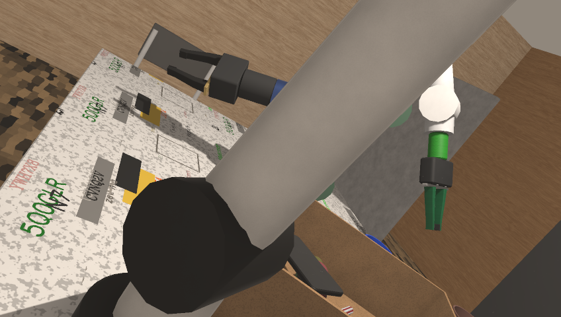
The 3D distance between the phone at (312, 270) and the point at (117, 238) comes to 0.287 m.
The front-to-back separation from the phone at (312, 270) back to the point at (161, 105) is 0.437 m.
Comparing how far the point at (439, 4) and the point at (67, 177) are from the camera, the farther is the point at (67, 177).
